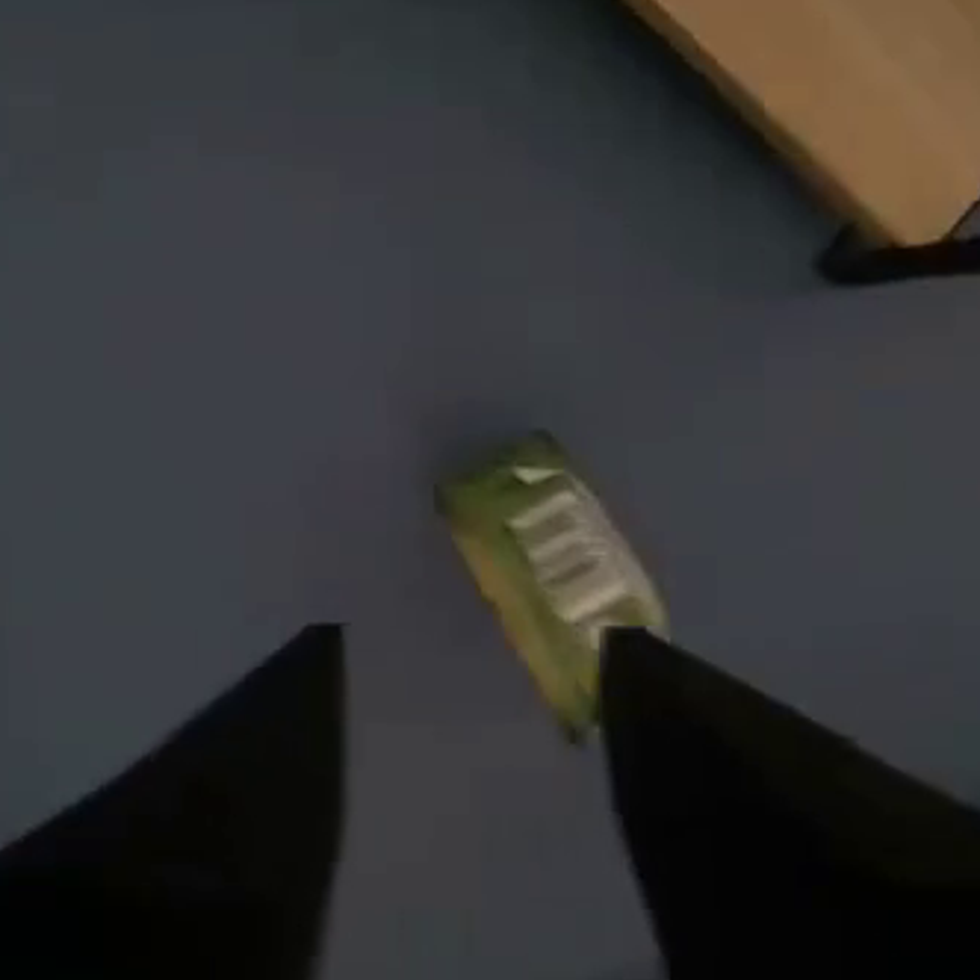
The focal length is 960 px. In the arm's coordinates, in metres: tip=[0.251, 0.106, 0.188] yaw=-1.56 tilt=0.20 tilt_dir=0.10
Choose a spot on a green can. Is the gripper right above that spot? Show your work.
Green can: at (544, 580)
Where the gripper would land: (445, 486)
Gap right in the image ≈ 0.023 m
Gap up in the image ≈ -0.018 m
Image right, in the arm's axes = (cos(yaw), sin(yaw)) = (cos(-1.56), sin(-1.56)) = (0.011, -1.000)
Image up, in the arm's axes = (-sin(yaw), cos(yaw)) = (1.000, 0.011)
Move = gap right × image right + gap up × image up = 0.023 × (0.011, -1.000) + (-0.018) × (1.000, 0.011) = (-0.018, -0.023) m
Goal = tip + move = (0.251, 0.106) + (-0.018, -0.023) = (0.233, 0.083) m
Distance to move = √((-0.018)² + (-0.023)²) = 0.029 m
Lined up (within 0.02 m)? 0.029 ≥ 0.02, so no
